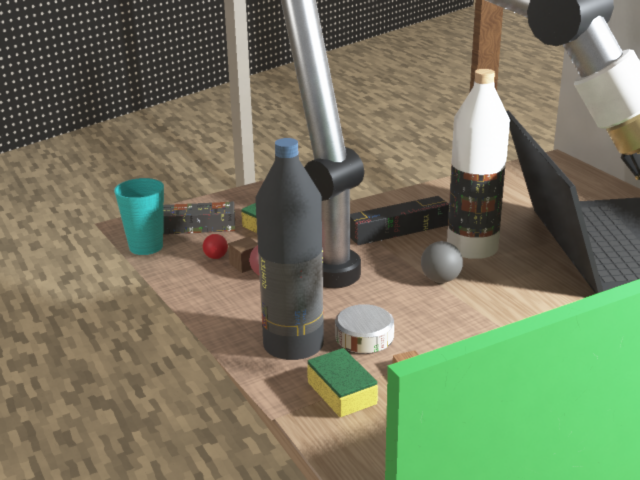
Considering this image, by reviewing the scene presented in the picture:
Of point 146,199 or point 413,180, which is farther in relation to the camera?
point 413,180

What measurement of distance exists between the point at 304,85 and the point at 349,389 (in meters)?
0.461

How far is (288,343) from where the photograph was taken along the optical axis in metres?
1.269

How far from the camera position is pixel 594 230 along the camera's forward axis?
159.0cm

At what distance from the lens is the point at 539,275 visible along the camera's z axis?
148.1 centimetres

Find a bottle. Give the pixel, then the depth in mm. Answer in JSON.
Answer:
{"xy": [478, 170], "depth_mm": 1459}

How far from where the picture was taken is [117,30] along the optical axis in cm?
434.6

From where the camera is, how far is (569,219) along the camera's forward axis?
140.4 centimetres

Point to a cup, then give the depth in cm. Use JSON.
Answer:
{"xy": [142, 214], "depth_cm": 151.7}

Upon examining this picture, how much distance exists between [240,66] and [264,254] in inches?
89.12

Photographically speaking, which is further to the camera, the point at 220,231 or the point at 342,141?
the point at 220,231

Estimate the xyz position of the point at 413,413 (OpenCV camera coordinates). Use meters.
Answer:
(0.086, 0.159, 0.833)

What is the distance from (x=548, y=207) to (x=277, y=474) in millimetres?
1056

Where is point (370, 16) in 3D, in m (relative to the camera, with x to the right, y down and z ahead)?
(0.313, -1.387, 5.648)

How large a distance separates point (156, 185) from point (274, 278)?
0.430 m

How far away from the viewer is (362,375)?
118.5 centimetres

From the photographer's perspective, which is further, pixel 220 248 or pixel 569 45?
pixel 220 248

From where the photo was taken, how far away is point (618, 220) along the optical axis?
1.622 metres

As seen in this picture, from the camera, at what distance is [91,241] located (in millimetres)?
3334
